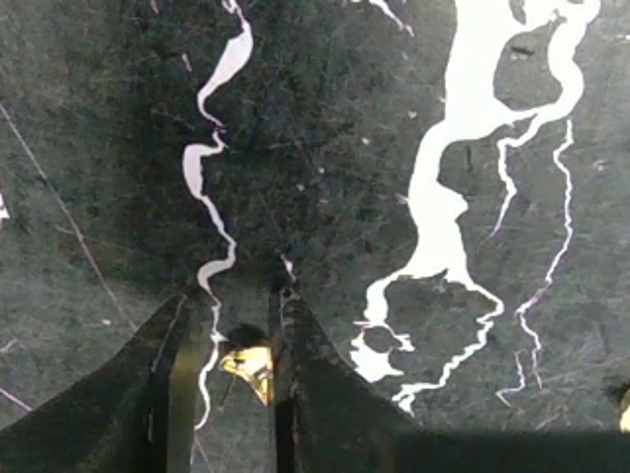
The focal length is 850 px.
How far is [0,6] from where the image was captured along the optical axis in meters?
0.115

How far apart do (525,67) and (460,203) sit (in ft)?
0.083

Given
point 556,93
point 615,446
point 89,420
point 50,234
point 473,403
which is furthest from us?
point 473,403

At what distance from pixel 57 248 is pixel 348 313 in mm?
52

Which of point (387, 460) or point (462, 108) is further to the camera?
point (462, 108)

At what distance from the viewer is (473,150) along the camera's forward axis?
12.9cm

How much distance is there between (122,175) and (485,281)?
2.49 inches

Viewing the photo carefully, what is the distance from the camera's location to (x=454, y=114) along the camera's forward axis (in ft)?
0.411

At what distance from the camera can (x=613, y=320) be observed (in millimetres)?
153

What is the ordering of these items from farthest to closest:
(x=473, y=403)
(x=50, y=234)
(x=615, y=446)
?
(x=473, y=403), (x=50, y=234), (x=615, y=446)

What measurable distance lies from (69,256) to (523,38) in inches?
3.24

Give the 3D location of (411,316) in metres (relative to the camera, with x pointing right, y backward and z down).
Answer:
(0.017, -0.153, 0.014)

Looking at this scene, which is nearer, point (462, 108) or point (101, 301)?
point (462, 108)

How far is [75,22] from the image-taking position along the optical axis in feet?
0.382

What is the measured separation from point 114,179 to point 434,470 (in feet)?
0.348

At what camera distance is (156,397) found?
111 millimetres

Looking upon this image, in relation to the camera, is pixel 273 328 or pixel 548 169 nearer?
pixel 548 169

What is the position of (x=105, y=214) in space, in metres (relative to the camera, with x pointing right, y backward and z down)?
(-0.035, -0.139, -0.004)

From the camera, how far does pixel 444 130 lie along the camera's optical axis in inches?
5.00

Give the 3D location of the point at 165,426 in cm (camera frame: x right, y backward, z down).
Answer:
(-2.2, -12.2, 2.7)

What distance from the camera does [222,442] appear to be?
180 millimetres

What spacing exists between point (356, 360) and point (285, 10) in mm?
72

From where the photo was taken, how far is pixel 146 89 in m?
0.123
